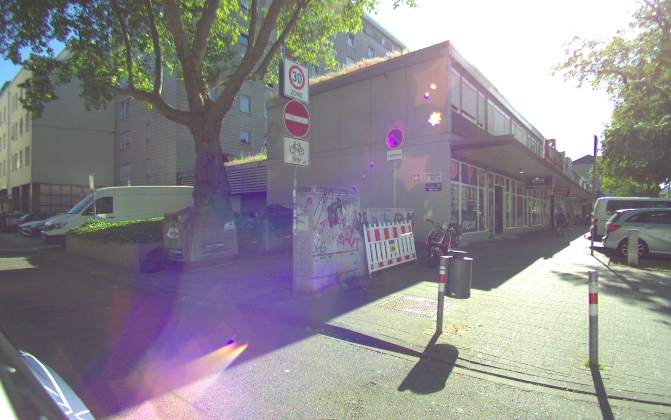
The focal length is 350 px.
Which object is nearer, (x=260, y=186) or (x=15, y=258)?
(x=15, y=258)

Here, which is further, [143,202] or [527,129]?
[527,129]

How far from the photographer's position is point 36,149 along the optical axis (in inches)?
1121

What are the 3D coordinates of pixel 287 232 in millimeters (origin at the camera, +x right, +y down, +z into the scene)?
(-1393, 747, 11229)

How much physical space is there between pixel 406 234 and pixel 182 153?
71.2ft

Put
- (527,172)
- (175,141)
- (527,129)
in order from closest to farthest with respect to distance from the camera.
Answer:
(527,172)
(527,129)
(175,141)

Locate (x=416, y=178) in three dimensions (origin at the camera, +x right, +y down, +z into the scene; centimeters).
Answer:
(324, -112, 1316)

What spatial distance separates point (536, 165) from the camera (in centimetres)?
1632

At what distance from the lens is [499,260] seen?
9.42 meters

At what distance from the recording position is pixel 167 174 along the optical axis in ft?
84.9

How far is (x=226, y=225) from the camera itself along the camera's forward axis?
9.51 m

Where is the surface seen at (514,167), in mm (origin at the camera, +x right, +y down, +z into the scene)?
(8869, -1954, 16817)

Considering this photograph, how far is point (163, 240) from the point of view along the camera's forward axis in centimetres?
951

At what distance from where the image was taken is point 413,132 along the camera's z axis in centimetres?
1331

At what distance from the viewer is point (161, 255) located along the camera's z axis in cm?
926

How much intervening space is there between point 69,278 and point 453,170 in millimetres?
12154

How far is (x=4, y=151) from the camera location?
36204 mm

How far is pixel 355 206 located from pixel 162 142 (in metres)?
24.0

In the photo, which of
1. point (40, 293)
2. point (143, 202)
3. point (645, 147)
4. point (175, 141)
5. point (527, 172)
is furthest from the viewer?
point (175, 141)

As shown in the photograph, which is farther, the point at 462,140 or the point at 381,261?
the point at 462,140

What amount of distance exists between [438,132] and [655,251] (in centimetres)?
724

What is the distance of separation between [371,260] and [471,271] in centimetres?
245

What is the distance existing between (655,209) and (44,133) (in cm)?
3867
